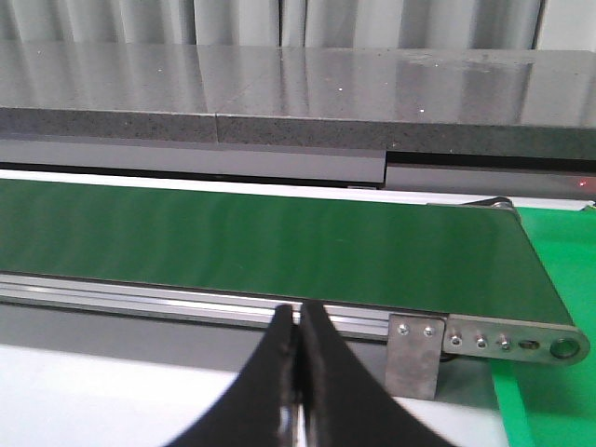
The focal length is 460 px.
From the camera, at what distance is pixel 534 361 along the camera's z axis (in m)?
0.282

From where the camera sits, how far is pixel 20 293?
335 mm

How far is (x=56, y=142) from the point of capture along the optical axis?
65.4cm

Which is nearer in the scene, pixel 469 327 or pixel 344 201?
pixel 469 327

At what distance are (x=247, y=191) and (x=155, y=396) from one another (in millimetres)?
324

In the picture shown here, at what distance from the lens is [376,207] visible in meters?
0.414

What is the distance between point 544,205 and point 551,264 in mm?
135

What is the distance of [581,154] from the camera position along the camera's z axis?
21.24 inches

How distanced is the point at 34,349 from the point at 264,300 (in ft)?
0.646

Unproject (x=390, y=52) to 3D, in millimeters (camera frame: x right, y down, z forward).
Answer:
(207, -347, 998)

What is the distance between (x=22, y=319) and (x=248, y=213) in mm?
209

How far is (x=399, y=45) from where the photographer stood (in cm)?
109.0

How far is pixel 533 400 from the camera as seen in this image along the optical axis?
310 mm

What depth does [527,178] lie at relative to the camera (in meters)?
0.581

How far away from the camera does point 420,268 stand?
1.082 feet

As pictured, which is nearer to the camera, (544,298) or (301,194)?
(544,298)

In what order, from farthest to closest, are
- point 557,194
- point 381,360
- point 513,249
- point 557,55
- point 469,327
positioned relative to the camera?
point 557,55 > point 557,194 > point 513,249 > point 381,360 > point 469,327

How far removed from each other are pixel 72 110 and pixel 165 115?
0.129 m

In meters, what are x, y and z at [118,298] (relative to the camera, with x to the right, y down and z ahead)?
(-0.123, 0.060, 0.323)

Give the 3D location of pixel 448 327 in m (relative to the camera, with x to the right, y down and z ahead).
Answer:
(0.095, 0.071, 0.285)

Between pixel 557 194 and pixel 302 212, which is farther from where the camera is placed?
pixel 557 194

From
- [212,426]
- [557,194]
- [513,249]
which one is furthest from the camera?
[557,194]

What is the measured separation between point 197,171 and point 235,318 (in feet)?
1.219
